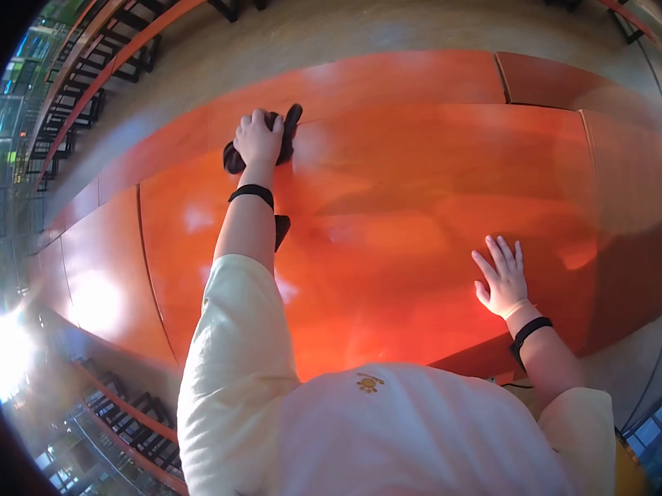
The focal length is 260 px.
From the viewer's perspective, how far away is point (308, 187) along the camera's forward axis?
47.0 centimetres

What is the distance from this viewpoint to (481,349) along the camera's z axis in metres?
0.528

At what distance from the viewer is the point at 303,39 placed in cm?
104.9

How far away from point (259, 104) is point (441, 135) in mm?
715

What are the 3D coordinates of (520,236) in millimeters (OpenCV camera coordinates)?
(365, -19, 393)

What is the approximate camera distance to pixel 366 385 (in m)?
0.232

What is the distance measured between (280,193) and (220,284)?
26.3cm

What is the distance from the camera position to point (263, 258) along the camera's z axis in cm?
36.1

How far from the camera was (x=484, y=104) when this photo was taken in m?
0.426

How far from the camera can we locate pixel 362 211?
455mm

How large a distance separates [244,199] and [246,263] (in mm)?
107

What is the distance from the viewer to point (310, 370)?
53.4 cm

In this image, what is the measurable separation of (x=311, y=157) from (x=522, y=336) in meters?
0.520

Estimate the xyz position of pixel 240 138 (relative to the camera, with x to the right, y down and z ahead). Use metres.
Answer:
(-0.179, -0.209, 0.441)

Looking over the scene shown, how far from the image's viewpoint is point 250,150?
429 millimetres

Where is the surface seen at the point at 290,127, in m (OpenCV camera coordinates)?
(-0.084, -0.235, 0.459)
